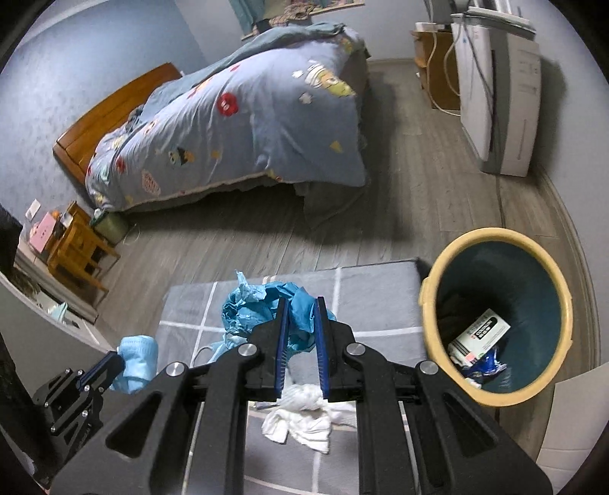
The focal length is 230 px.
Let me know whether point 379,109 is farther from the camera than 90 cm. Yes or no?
yes

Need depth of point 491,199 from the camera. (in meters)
approximately 0.585 m

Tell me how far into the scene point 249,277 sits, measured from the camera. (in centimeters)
approximately 73.5 cm

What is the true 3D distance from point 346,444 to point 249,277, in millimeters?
approximately 591 mm

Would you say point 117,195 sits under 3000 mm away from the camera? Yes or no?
yes

